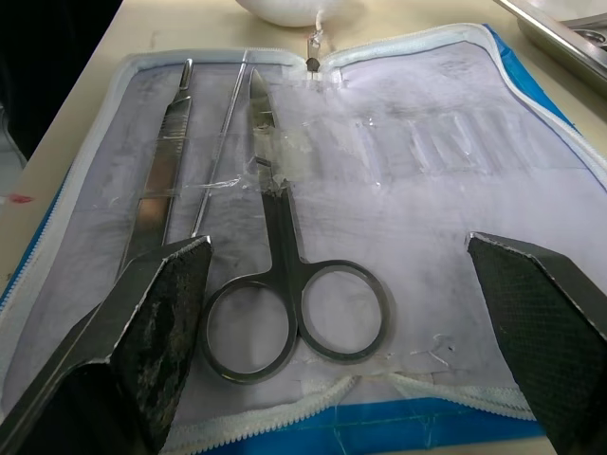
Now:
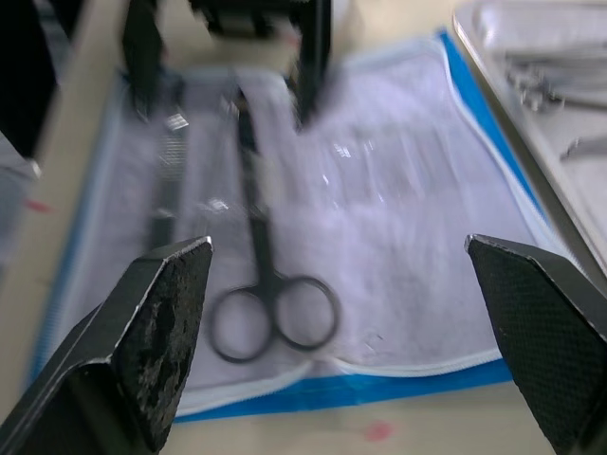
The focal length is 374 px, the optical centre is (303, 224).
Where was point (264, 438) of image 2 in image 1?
out of view
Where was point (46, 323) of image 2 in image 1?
out of view
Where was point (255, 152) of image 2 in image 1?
[271, 127]
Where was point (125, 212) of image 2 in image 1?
[112, 195]
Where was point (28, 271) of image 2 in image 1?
out of view
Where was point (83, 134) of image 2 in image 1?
[80, 124]
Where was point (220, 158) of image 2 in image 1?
[229, 136]
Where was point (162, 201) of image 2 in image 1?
[157, 181]
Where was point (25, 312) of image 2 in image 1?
out of view
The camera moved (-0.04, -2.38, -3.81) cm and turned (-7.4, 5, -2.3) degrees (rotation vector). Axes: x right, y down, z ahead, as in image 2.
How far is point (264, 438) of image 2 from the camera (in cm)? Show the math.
Same point in image 1: out of view, so can't triangulate
Estimated depth ~ 11.9 cm
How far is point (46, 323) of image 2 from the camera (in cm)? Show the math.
Same point in image 1: out of view, so can't triangulate
Estimated depth ~ 13.4 cm
